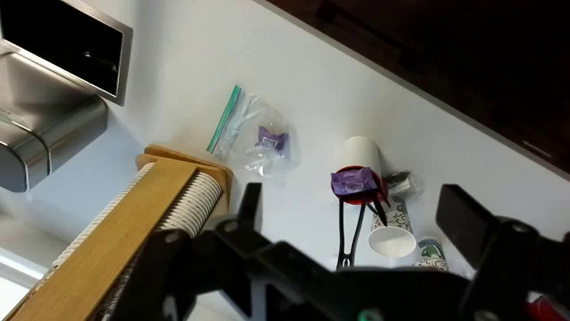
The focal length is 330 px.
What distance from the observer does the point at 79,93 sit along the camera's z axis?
27.62 inches

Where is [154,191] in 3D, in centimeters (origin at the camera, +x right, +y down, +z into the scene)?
(-26.7, 6.1, 65.7)

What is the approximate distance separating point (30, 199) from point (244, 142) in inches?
33.16

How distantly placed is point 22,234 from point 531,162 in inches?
58.57

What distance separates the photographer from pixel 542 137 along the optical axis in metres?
1.32

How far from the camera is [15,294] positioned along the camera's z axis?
1.07 meters

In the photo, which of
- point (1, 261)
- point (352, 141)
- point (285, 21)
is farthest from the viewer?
point (1, 261)

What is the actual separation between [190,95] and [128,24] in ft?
0.54

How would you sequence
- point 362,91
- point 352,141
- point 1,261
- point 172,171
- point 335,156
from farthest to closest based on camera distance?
point 1,261 > point 172,171 > point 335,156 > point 352,141 > point 362,91

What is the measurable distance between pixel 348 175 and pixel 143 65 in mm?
455

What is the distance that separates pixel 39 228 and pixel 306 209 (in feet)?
3.29

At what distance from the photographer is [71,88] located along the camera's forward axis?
70.1 centimetres

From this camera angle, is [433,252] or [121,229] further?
[433,252]

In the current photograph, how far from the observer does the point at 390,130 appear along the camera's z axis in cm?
60.6

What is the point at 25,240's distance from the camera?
3.704ft

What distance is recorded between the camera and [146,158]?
748 millimetres

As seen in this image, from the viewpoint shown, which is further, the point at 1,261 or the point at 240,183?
the point at 1,261

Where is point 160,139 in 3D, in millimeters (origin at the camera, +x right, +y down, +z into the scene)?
(-292, -52, 756)

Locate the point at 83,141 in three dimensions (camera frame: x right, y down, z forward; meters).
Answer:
(-0.444, -0.044, 0.714)

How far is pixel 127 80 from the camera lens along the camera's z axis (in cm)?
67.9

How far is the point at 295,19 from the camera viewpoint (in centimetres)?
53.6

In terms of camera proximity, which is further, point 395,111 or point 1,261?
point 1,261

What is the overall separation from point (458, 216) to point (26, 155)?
682 millimetres
